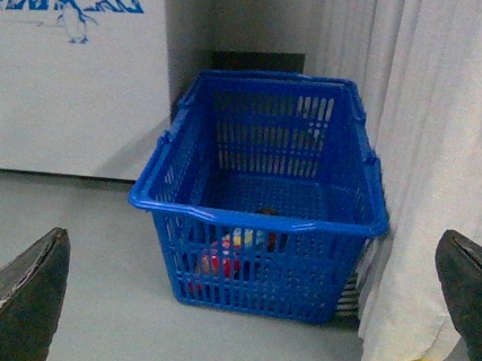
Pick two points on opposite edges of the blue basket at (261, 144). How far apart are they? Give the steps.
Real size ≈ 33.0 cm
Opposite edges: (139, 178), (384, 208)
Size in the image = √((384 - 139)² + (208 - 178)²) = 247 px
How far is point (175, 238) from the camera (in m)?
0.656
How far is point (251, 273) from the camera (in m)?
0.669
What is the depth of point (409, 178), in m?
0.501
